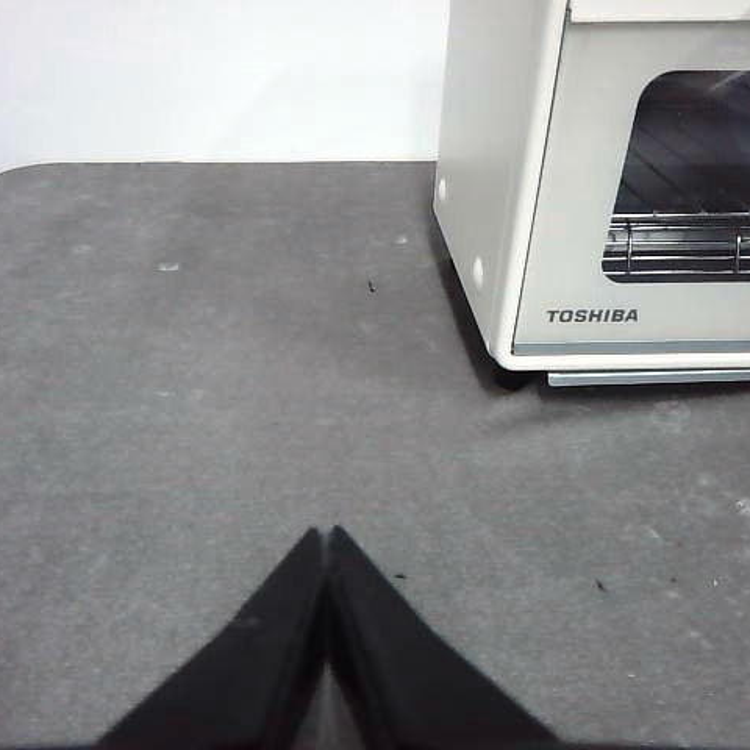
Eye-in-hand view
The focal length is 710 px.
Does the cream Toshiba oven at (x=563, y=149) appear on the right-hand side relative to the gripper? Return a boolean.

true

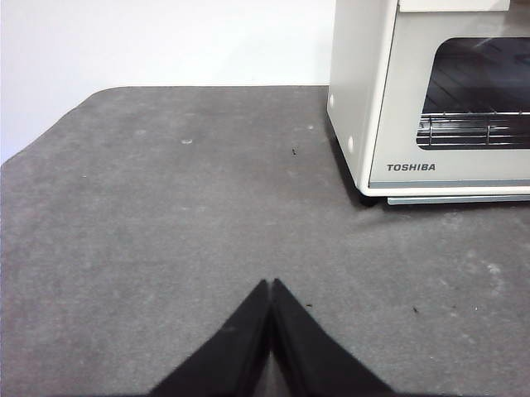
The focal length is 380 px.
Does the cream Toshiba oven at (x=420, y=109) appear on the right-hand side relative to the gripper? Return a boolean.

true

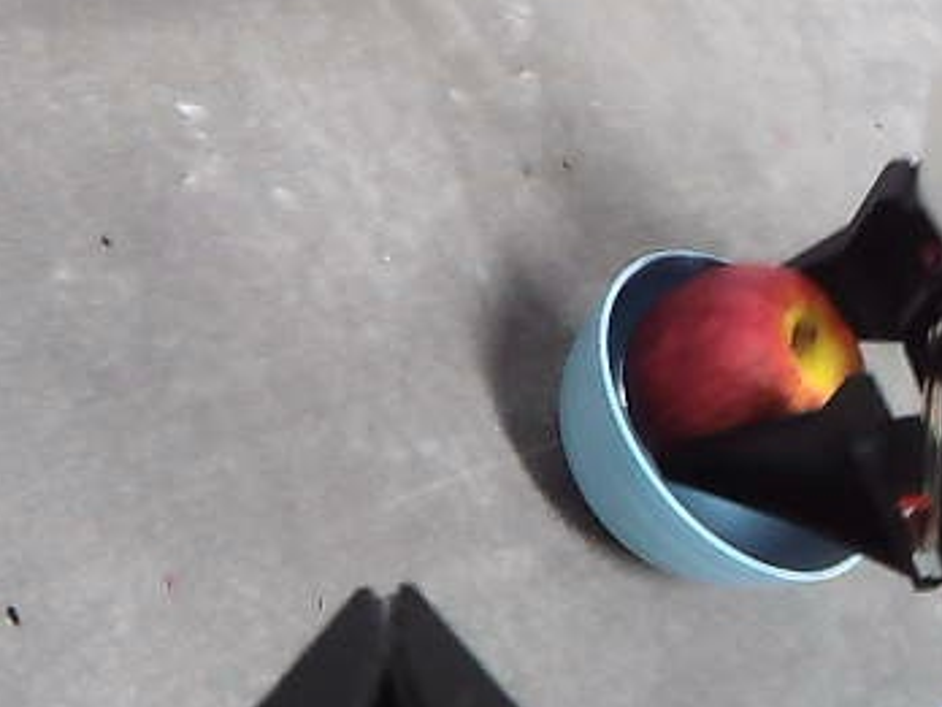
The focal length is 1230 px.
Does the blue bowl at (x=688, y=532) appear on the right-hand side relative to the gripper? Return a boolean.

true

